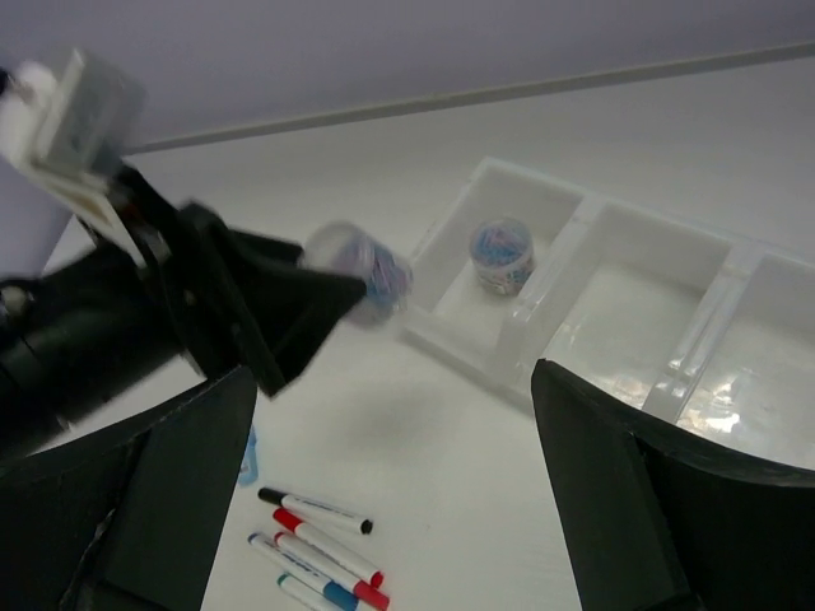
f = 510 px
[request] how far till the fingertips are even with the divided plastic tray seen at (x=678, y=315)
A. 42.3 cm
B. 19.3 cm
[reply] B
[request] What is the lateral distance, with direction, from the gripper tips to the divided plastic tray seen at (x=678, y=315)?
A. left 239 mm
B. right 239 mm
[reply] B
